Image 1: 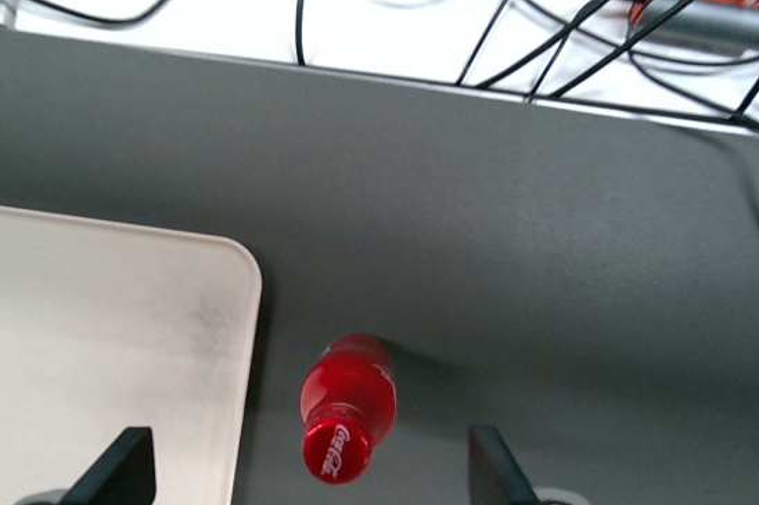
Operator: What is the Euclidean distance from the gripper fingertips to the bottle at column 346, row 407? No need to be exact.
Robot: 67 millimetres.
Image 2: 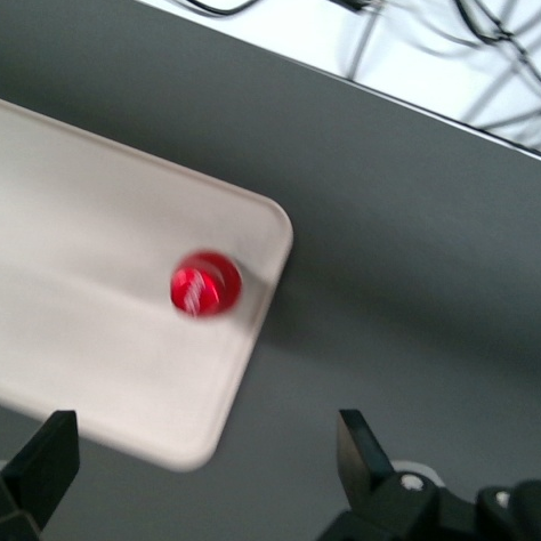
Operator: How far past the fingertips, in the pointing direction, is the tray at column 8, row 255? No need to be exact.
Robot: I'd say 272 millimetres.
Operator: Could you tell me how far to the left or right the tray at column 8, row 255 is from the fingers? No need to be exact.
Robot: 206 millimetres left, more or less.
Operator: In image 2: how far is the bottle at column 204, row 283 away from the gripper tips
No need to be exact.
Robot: roughly 176 millimetres
